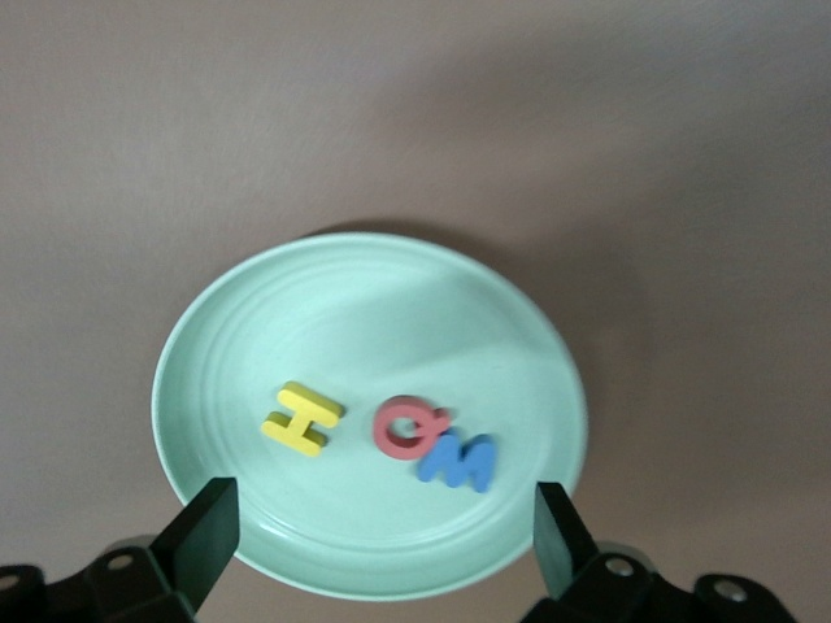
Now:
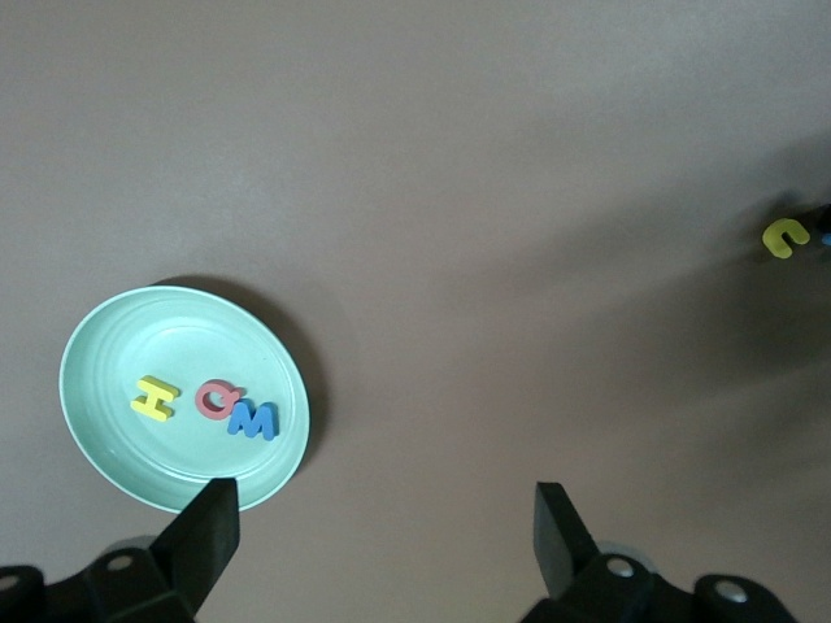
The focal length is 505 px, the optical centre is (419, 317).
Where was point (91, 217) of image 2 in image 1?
[223, 97]
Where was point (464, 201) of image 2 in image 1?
out of view
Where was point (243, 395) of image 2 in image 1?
[451, 421]
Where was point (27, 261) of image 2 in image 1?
[96, 173]
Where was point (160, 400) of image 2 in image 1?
[311, 423]
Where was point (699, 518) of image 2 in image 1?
out of view
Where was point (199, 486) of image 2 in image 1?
[353, 550]
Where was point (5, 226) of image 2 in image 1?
[59, 104]
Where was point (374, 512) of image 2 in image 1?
hidden
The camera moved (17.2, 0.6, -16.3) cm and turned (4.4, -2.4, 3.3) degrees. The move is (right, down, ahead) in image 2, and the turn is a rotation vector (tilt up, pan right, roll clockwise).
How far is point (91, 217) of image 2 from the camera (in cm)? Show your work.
Match in image 1: (223, 97)
Lens distortion: small
Without the rotation = (223, 97) rotated by (-4.4, 2.4, -3.3) degrees = (242, 155)
Disparity in x = 242 - 91 = 151 px
Pixels from centre = 242 - 419 = -177 px
Depth = (focal length * move right - pixels from centre * move ahead) / disparity = (505 * 17.2 - (-177) * (-16.3)) / 151 = (8686 - 2885.1) / 151 = 5800.9 / 151 = 38.4 cm
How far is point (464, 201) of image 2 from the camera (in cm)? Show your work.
Match in image 1: out of view, so can't triangulate
Depth by eye: about 36.3 cm
